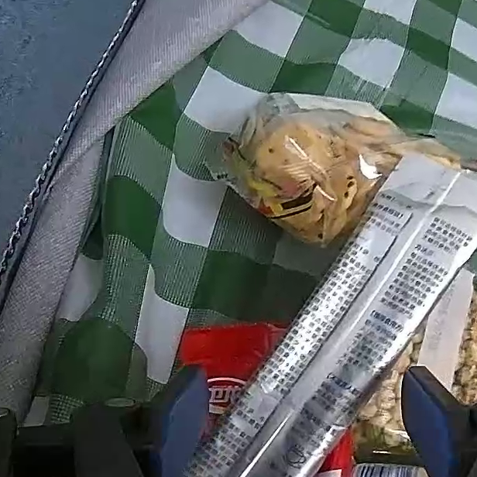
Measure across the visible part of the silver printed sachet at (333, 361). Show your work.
True size: about 3.1 cm
Endpoints: (290, 330), (372, 390)
Apparent size = sqrt((372 - 290)^2 + (390 - 330)^2) = 102 px
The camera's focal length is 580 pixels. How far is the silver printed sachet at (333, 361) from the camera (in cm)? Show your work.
Distance from the camera = focal length * true size / apparent size = 580 * 3.1 / 102 = 17.6 cm
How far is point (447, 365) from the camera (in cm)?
20.2
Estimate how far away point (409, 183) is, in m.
0.191
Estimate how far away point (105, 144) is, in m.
0.214
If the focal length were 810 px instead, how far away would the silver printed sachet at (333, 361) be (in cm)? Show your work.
Distance from the camera = focal length * true size / apparent size = 810 * 3.1 / 102 = 24.6 cm
